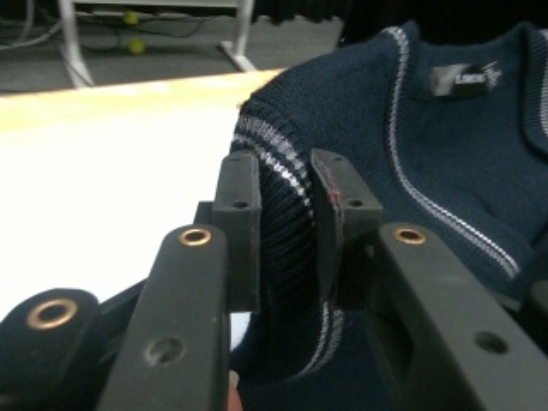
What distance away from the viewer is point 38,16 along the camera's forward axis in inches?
56.10

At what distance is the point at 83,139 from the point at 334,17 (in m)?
2.599

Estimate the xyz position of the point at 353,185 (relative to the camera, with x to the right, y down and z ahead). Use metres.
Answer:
(0.020, -0.005, 0.094)

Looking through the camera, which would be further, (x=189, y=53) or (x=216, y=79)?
(x=189, y=53)

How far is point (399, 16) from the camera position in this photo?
1439 millimetres

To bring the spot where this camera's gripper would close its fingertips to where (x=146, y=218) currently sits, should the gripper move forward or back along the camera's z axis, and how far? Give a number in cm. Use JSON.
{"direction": "forward", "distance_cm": 16.4}

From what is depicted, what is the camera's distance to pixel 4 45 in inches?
54.01

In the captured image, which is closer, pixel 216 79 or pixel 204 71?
pixel 216 79

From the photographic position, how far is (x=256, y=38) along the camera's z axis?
205.8 cm

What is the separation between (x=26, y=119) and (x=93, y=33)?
1639mm

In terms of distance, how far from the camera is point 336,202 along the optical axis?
87 mm

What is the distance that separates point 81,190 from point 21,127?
0.360 ft

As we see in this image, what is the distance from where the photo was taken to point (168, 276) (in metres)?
0.065

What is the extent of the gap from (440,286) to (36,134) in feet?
1.171

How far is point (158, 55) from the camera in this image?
66.45 inches

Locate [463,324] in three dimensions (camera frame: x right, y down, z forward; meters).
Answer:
(0.028, 0.018, 0.056)

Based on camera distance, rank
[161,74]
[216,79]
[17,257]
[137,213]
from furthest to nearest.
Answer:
[161,74] > [216,79] > [137,213] > [17,257]

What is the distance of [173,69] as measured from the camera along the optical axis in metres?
1.651

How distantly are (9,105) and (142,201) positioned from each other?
0.179 meters

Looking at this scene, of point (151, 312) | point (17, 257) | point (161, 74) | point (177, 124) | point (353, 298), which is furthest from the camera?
point (161, 74)

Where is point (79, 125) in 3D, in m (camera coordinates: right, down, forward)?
(-0.180, -0.074, 0.337)

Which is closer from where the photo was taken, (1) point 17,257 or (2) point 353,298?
(2) point 353,298

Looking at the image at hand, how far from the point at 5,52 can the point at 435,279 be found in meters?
1.846

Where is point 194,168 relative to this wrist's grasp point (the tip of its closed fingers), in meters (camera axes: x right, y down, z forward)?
(-0.070, -0.027, 0.210)

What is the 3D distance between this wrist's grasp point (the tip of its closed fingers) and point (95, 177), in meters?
0.227

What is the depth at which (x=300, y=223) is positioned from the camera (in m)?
0.101

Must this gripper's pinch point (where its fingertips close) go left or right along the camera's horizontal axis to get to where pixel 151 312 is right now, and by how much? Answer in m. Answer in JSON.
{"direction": "left", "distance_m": 0.020}
